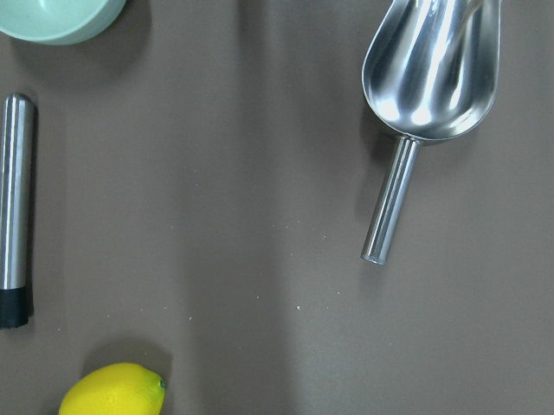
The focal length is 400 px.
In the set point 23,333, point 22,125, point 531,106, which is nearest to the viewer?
point 531,106

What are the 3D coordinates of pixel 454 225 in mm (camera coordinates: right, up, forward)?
(147, -16, 334)

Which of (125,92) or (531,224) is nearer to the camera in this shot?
(531,224)

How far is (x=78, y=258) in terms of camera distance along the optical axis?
1.206ft

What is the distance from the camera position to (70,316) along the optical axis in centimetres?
37.0

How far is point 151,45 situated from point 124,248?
0.184 meters

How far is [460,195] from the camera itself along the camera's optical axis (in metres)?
0.333

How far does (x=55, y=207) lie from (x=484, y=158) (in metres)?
0.379

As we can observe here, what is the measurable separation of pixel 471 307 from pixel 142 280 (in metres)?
0.286

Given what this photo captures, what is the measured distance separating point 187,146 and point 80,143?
0.101 m

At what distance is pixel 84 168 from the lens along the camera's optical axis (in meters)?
0.364

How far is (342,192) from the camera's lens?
34.2 centimetres

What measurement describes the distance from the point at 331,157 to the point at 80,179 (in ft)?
0.745

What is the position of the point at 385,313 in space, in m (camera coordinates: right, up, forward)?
(0.092, -0.092, 0.342)

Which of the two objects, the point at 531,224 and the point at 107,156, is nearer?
the point at 531,224

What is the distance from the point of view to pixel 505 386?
1.095 feet

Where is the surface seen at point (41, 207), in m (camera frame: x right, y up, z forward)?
(-0.218, -0.002, 0.370)

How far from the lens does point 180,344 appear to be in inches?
14.20

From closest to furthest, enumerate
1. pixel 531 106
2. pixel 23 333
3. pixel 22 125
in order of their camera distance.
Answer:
1. pixel 531 106
2. pixel 22 125
3. pixel 23 333

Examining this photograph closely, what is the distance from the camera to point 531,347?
331 millimetres

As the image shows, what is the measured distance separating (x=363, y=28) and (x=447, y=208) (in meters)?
0.166

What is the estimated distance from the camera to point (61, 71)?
1.193ft

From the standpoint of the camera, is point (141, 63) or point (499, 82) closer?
point (499, 82)
